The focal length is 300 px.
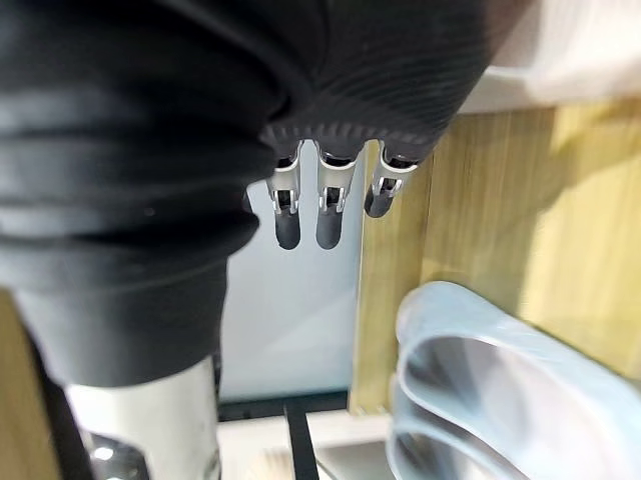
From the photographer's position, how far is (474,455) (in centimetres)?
22.5

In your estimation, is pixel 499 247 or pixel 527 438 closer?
pixel 527 438

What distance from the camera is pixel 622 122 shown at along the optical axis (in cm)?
14.3

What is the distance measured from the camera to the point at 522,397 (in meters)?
0.192

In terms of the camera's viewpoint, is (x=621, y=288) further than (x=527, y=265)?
No

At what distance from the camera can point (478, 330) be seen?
0.214 m

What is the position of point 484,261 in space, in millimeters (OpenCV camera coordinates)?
(144, 7, 251)

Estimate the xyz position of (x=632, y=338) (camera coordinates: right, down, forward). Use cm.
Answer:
(16.0, 4.3, 14.6)

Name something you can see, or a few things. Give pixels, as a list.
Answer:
- pale slipper [501,380]

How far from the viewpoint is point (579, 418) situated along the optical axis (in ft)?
0.506

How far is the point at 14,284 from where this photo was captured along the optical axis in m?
0.041

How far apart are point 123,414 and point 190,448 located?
0.055 feet

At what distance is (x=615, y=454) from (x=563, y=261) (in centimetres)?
10.1

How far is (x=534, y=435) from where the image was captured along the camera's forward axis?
183 millimetres

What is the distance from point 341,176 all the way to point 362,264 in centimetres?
21.3

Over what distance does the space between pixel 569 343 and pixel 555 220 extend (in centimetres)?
7.5

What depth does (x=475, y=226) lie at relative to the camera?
0.859ft

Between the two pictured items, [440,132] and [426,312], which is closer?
[440,132]
